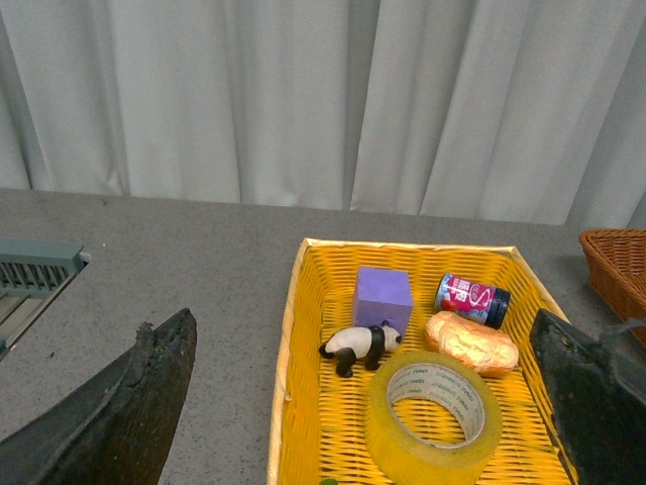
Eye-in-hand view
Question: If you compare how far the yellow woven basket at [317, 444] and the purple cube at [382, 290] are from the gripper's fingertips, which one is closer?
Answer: the yellow woven basket

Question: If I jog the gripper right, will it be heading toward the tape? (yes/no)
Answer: yes

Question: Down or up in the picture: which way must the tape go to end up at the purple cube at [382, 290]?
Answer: up

